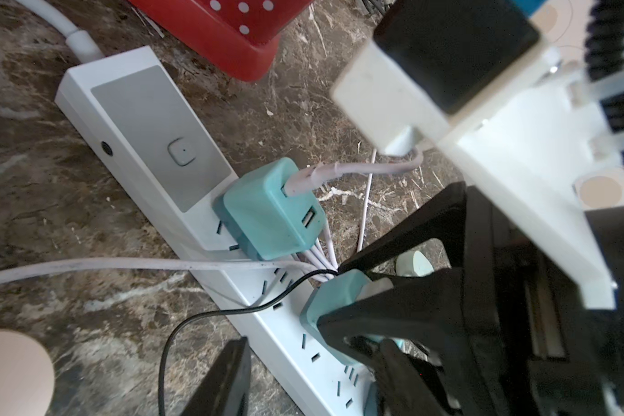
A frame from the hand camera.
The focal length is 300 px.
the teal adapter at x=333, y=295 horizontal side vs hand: right
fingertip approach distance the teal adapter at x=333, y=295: 0.05 metres
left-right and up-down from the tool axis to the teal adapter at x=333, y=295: right by 0.01 metres, then down by 0.03 metres
